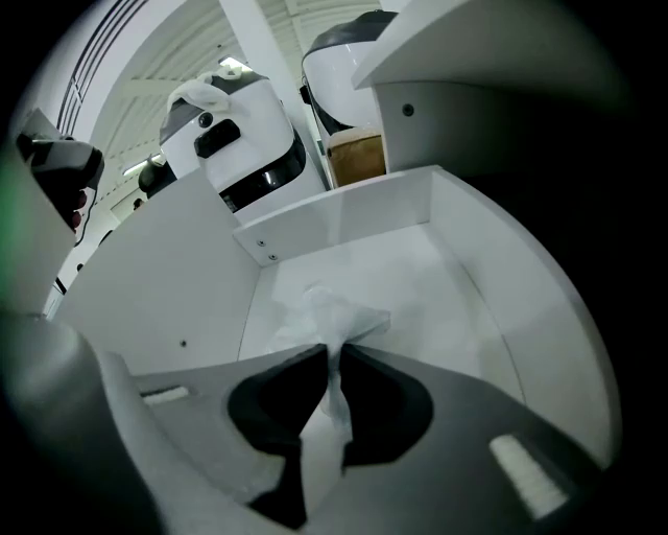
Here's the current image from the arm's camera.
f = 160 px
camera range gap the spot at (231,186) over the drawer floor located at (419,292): 33 centimeters
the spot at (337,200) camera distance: 19 centimeters
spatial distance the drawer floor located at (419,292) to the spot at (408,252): 6 centimeters
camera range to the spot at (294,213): 20 centimeters
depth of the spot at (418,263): 18 centimeters
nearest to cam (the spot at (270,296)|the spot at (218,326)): the spot at (218,326)
